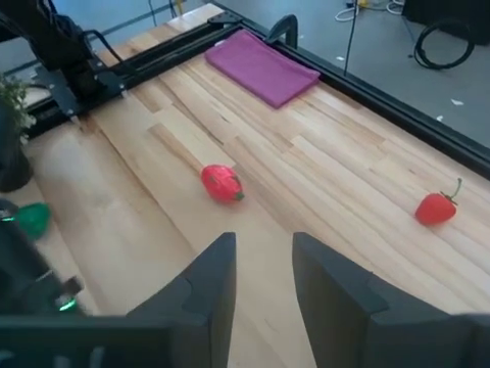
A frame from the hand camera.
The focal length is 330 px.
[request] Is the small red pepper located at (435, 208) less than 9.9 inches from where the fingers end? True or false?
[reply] False.
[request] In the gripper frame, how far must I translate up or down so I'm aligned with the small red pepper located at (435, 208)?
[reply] 4.8 inches down.
